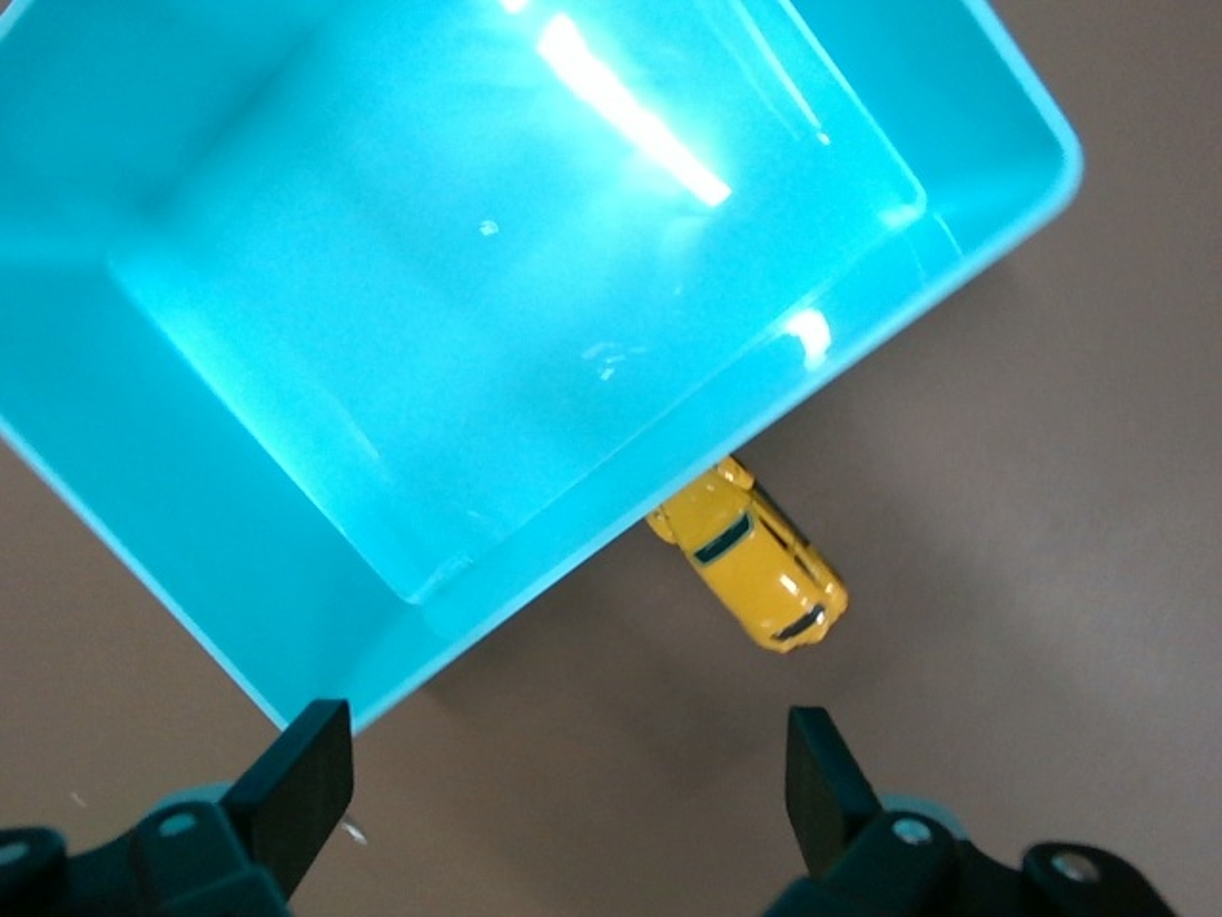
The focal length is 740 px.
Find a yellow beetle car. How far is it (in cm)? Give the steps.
Location: (732, 533)
Edge pixels: (717, 594), (791, 525)
Apparent size = sqrt((791 - 717)**2 + (594 - 525)**2) = 101 px
Real size ~ 4.5 cm
Depth = focal length * real size / apparent size = 740 * 4.5 / 101 = 33.0 cm
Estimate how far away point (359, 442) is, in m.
0.349
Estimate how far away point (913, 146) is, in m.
0.276
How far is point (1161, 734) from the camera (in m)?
0.342
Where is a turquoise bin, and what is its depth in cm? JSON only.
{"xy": [392, 291], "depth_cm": 32.9}
